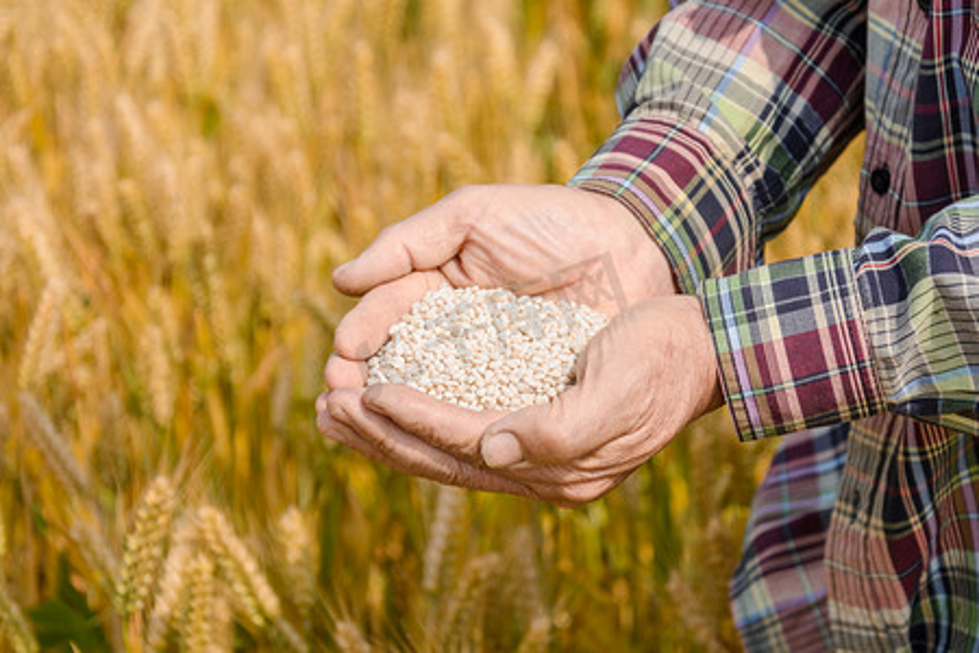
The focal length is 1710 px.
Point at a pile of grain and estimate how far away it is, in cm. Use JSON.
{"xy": [486, 347], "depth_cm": 75.0}
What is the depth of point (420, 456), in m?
0.678
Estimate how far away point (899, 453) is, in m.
0.701
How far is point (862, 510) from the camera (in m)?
0.713
